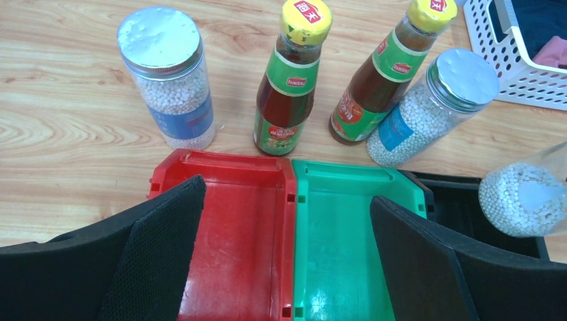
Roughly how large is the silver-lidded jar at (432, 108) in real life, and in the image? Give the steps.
True size ≈ 15.1 cm
Opposite edges: (375, 161), (484, 60)
Size in pixels = √((484 − 375)² + (161 − 60)²) = 149 px
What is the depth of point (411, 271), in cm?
10.3
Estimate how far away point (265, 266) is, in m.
0.301
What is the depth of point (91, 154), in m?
0.313
